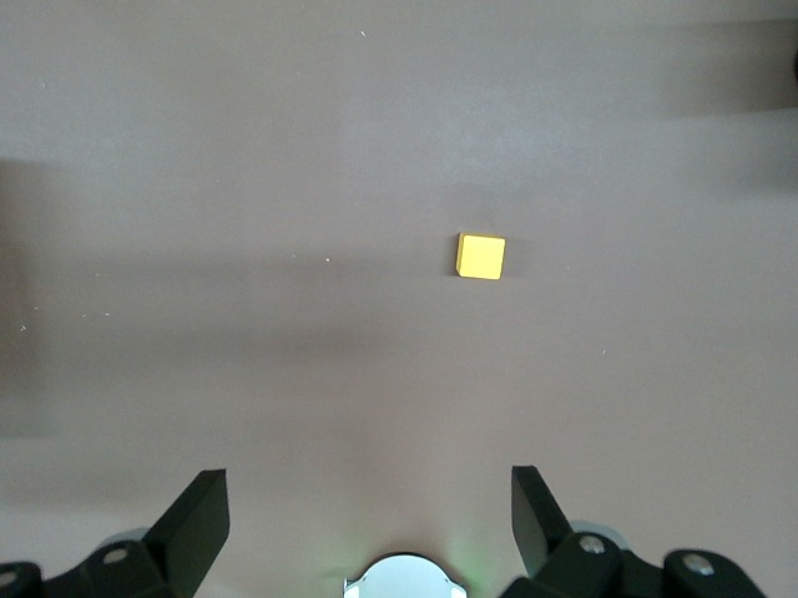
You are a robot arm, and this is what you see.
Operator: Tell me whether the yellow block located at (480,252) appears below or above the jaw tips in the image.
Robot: above
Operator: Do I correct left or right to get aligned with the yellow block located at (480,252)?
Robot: right
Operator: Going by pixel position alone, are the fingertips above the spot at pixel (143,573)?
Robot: yes
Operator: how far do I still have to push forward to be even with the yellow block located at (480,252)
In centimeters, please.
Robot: 42.6 cm
